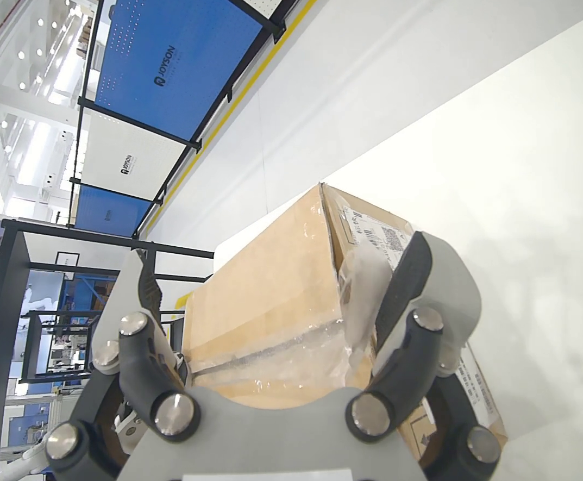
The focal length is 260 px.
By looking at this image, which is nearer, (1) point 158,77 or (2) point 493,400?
(2) point 493,400

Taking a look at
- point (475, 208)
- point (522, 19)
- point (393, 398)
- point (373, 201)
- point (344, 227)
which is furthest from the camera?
point (522, 19)

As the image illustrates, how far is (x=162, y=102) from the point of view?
83.35 inches

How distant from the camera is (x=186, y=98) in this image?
212.4cm

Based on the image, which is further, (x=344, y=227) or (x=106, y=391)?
(x=344, y=227)

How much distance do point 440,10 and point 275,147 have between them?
1062 millimetres

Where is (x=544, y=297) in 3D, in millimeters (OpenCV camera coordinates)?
(220, 51, 224)

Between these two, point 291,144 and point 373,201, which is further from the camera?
point 291,144

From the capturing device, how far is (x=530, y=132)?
239 millimetres

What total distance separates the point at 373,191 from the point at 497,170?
0.147m

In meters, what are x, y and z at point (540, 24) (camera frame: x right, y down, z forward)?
(0.774, -0.660, 0.691)

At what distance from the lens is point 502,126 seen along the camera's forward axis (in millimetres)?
258

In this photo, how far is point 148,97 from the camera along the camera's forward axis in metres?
2.059

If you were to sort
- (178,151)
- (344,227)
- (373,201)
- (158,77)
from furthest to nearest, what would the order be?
(178,151) → (158,77) → (373,201) → (344,227)

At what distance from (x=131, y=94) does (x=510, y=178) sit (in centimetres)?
260.0

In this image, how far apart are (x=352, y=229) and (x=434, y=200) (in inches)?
6.21

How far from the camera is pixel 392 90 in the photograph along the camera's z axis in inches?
42.22

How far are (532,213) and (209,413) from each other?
305mm

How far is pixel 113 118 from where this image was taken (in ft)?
7.074

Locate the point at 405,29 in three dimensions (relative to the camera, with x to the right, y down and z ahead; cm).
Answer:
(50.5, -92.4, 106.3)

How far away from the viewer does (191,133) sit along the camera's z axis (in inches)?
96.08

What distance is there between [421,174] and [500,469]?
0.300 metres

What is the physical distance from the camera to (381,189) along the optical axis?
361mm
